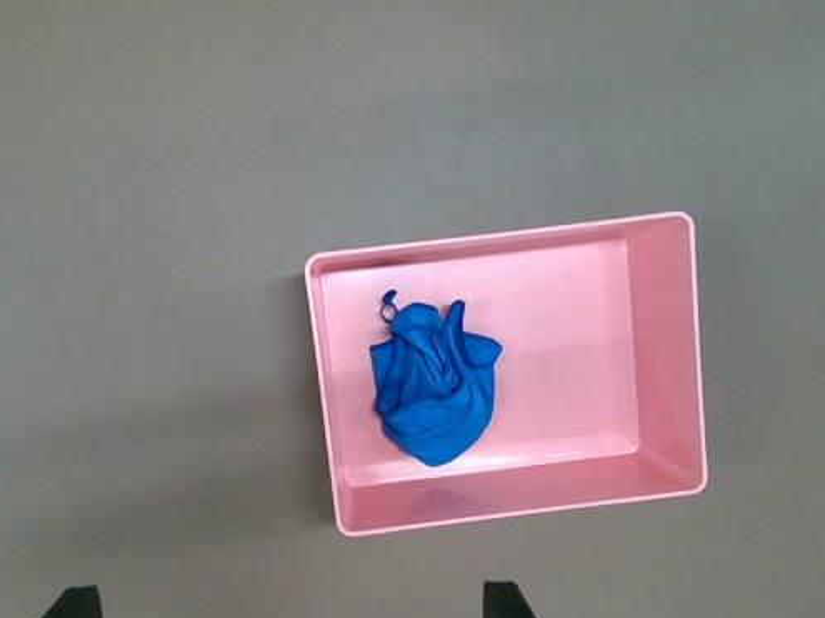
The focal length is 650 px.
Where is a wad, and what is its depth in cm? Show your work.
Pixel: (435, 382)
Edges: (420, 461), (441, 316)
Span in pixels = √((441 - 420)² + (461 - 316)²) = 147 px
True span ≈ 14.2 cm
Distance = focal length × true span / span in pixels = 650 × 14.2 / 147 = 62.8 cm
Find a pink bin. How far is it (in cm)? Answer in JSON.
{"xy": [664, 358], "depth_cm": 59.3}
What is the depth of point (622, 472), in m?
0.617
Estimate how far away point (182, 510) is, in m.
0.650
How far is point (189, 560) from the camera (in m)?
0.657
